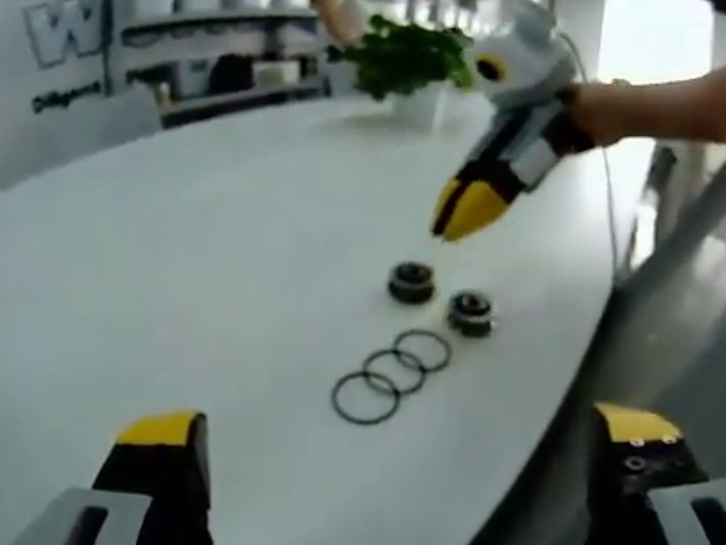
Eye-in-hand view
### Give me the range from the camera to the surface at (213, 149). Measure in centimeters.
From where the picture was taken, the surface at (213, 149) is about 75.6 centimeters away.

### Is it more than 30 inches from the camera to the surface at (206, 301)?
No.

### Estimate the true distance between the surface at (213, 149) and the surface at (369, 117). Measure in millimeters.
A string stretched from the surface at (213, 149) to the surface at (369, 117) would measure 468 millimeters.

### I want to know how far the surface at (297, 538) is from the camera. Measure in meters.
The surface at (297, 538) has a depth from the camera of 0.158 meters.

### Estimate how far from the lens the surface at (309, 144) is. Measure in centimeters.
The surface at (309, 144) sits 76.3 centimeters from the camera.

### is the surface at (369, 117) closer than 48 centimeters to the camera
No.

